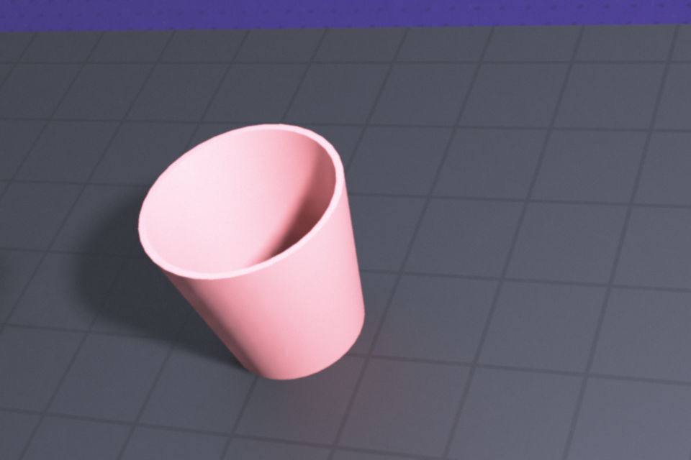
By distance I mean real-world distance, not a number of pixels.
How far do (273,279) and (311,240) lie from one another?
0.072ft

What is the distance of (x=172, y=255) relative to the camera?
25.09 inches

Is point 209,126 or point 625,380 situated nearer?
point 625,380

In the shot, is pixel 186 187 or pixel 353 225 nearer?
pixel 186 187

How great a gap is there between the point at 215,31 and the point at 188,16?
50.16 inches

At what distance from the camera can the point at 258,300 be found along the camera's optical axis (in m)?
0.600

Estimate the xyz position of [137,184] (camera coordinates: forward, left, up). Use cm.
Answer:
(77.6, 10.9, 2.4)

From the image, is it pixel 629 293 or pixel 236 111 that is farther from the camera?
pixel 236 111

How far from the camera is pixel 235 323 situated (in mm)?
617

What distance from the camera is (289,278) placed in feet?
1.954

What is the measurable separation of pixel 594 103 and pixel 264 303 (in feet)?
0.709

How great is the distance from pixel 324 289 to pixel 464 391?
0.073 m

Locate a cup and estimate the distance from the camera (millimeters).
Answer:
(251,223), 673 millimeters

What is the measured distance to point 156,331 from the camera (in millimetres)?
696

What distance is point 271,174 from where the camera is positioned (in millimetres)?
659

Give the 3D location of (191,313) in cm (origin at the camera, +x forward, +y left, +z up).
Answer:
(69.8, 7.3, -3.9)

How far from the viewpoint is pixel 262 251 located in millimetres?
682

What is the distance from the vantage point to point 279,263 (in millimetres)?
586
